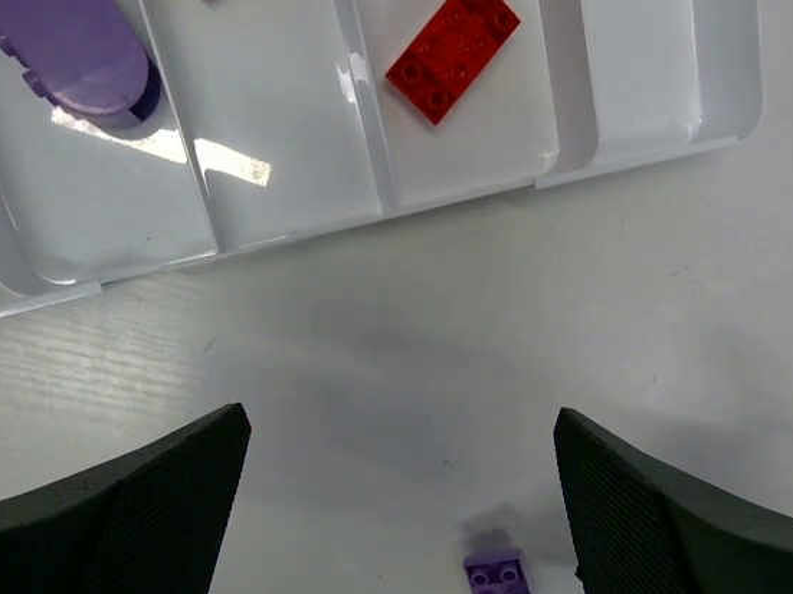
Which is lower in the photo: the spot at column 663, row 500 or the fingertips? The spot at column 663, row 500.
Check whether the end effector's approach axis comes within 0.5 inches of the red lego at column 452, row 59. No.
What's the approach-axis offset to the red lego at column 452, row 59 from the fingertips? 18.1 centimetres forward.
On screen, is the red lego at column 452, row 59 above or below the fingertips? Above.
